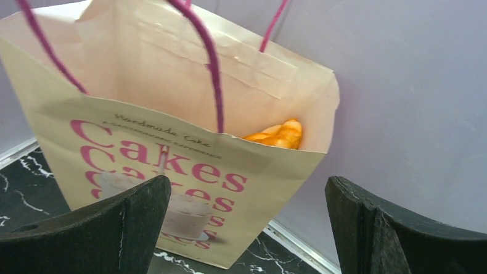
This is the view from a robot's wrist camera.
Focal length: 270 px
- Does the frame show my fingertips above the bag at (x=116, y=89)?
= no
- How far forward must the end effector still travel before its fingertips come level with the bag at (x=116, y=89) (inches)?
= 6.3
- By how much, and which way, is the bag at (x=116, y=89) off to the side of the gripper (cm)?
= left by 15.0
